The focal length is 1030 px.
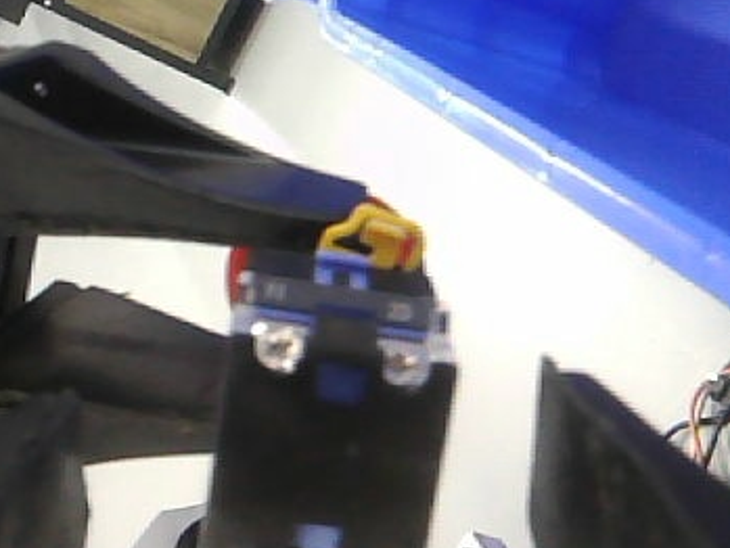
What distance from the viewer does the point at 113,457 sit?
182 mm

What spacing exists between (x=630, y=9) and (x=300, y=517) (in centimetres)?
45.3

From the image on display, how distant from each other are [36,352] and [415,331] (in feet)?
0.294

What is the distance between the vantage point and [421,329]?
137mm

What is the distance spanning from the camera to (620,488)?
94 millimetres

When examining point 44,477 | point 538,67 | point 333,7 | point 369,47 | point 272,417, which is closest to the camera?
point 44,477

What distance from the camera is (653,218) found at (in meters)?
0.274

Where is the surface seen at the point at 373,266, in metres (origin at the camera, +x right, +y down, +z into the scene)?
(0.001, -0.001, 0.162)

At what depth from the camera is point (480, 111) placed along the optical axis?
0.355m

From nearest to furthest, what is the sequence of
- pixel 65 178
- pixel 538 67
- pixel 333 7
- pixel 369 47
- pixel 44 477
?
pixel 44 477
pixel 65 178
pixel 369 47
pixel 333 7
pixel 538 67

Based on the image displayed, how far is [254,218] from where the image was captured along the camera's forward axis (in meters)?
0.165

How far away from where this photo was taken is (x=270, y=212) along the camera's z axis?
0.165 meters

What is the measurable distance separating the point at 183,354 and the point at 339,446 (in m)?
0.069

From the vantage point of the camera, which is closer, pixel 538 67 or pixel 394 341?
pixel 394 341

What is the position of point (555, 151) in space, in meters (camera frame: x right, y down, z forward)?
(0.057, -0.037, 0.312)

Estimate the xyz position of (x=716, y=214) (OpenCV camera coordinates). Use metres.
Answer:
(0.095, -0.017, 0.290)

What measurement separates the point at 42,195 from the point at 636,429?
0.105 m

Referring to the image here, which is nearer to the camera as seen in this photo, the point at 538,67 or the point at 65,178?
the point at 65,178

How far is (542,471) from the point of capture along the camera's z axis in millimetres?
115

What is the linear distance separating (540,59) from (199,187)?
1.289 ft

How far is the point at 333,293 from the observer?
142mm

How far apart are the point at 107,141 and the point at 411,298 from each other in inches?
2.98
